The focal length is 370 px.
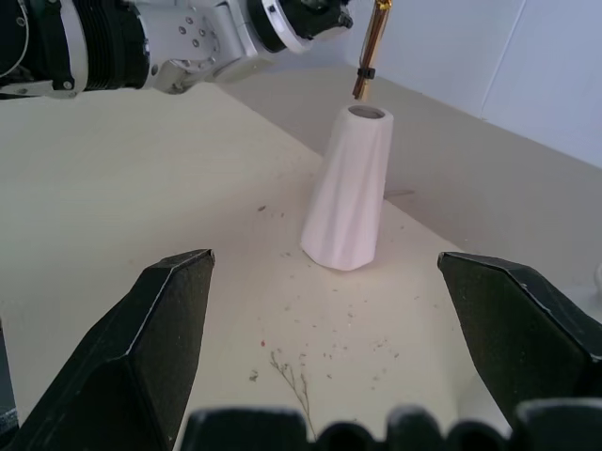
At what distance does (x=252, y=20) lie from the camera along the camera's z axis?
27.4 centimetres

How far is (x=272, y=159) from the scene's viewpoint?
51.9 centimetres

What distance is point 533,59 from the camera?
634mm

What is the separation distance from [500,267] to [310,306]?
0.821ft

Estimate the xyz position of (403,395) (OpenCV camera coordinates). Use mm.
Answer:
(76, 122, 264)

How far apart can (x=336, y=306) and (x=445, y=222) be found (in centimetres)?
20.0

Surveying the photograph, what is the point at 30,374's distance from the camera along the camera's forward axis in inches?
9.62

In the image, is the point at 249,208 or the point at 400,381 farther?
the point at 249,208

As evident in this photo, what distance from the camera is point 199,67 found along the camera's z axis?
27.4 cm

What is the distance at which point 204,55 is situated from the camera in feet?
0.90

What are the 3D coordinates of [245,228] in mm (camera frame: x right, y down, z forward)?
(-54, 5, 393)

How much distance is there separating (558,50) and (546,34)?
0.03 metres

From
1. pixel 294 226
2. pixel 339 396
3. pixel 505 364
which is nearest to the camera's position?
pixel 505 364

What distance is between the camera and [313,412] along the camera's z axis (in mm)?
247

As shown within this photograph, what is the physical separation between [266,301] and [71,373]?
0.27 m

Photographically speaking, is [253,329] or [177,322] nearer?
[177,322]

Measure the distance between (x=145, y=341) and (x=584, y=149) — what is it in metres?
0.76

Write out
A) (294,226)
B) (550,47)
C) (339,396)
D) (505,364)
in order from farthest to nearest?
1. (550,47)
2. (294,226)
3. (339,396)
4. (505,364)

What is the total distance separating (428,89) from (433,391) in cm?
70.6

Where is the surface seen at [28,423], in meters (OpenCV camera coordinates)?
(-0.037, 0.027, 0.051)

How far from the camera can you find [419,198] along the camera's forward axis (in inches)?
18.79

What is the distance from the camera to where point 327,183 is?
1.033 feet

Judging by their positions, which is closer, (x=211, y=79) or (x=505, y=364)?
(x=505, y=364)
